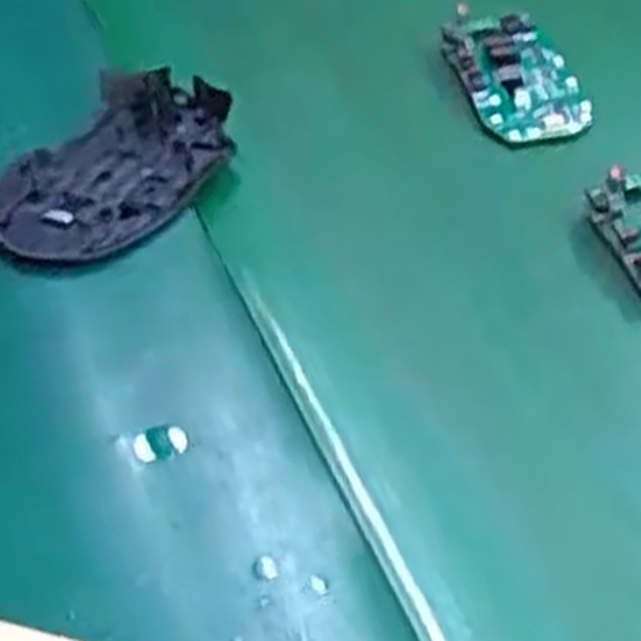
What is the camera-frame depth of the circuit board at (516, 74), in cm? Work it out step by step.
Edge pixels: (461, 2), (541, 143)
Real span across the view ≈ 6.6 cm
Span in pixels = sqrt((541 - 461)^2 + (143 - 2)^2) = 162 px
Focal length ≈ 1270 px
Depth = focal length * real span / span in pixels = 1270 * 6.6 / 162 = 51.7 cm
